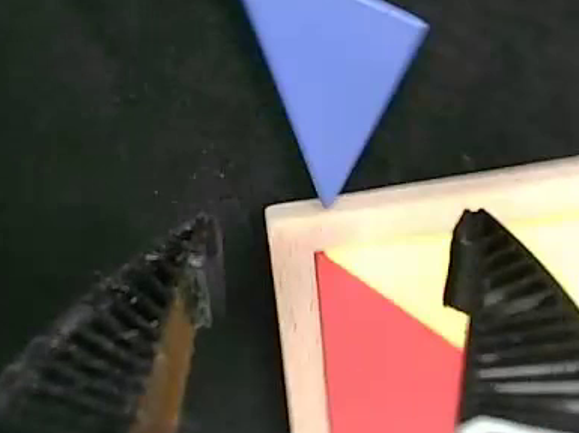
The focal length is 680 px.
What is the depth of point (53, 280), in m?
0.175
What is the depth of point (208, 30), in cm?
15.5
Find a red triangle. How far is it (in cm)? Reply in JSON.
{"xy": [391, 372], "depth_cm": 19.6}
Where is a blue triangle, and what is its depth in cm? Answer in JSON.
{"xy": [339, 45], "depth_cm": 15.3}
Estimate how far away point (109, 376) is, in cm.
9.1
